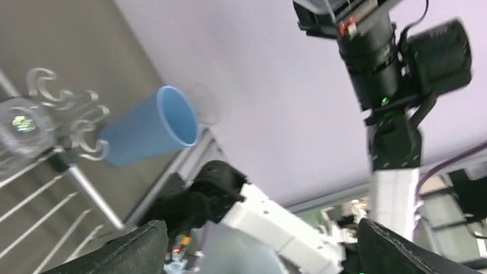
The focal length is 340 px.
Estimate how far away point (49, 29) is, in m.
0.470
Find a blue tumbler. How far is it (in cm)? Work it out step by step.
Pixel: (160, 126)
Edge pixels: (140, 103), (156, 155)
Span in the image = sqrt((156 - 140)^2 + (155 - 103)^2) = 54 px
Physical span: about 7.3 cm
Depth = focal length * physical span / span in the image = 340 * 7.3 / 54 = 46.0 cm
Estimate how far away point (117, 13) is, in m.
0.628
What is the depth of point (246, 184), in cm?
51.2
